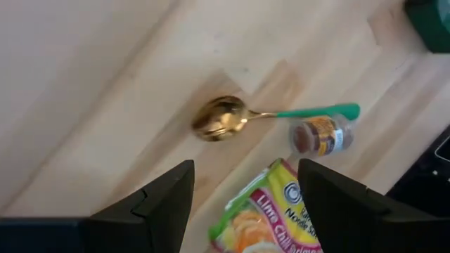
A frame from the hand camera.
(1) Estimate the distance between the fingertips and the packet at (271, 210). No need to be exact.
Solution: Around 14 centimeters, I'd say.
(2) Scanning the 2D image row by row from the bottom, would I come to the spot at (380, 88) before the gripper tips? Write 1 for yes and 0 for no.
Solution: 0.
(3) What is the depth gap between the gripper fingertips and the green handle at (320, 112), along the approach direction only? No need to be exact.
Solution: About 15 centimeters, forward only.
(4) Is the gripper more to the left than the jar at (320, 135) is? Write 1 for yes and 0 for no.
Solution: 1
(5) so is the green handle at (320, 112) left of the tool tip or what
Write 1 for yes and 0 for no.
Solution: 0
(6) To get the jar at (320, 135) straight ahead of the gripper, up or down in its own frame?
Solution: It's down.
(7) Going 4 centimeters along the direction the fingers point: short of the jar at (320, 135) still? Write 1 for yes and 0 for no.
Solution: 1
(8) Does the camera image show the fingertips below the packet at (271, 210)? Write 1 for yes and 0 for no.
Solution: 0.
